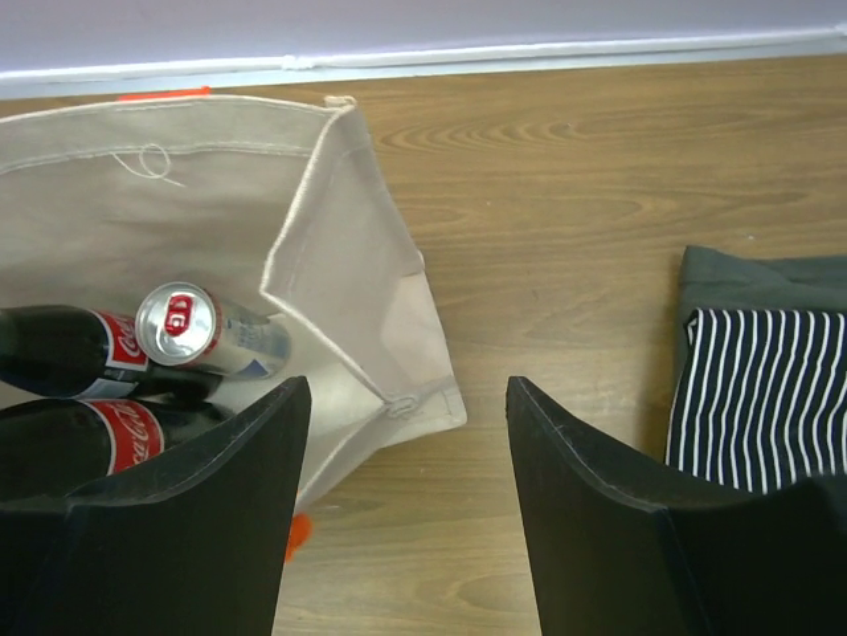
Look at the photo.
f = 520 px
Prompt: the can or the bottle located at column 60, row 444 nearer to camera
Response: The bottle

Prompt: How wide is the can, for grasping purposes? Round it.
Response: 5 centimetres

